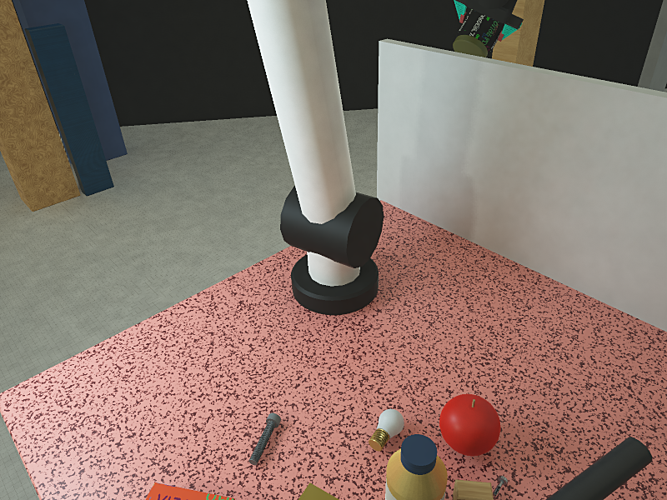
1. Estimate depth: the spot at x=379, y=107. A rough figure will do.
Depth: 91 cm.
2. State how much farther from the camera the jar at pixel x=478, y=35 is than the bottle at pixel x=416, y=472. A rough figure will do.
The gap is 54 cm.
3. what is distance of the spot at x=122, y=478 to the camera
A rough figure will do.
I'd say 54 cm.
4. what is distance of the bulb at pixel x=386, y=428 to the camera
A rough figure will do.
55 cm or so.
5. Tell me how far into the scene the spot at x=317, y=306 sits, measured from the camera. A rough figure will do.
Its depth is about 73 cm.
6. How far back from the lens is the bolt at pixel x=265, y=437? A rough figure will do.
Roughly 56 cm.
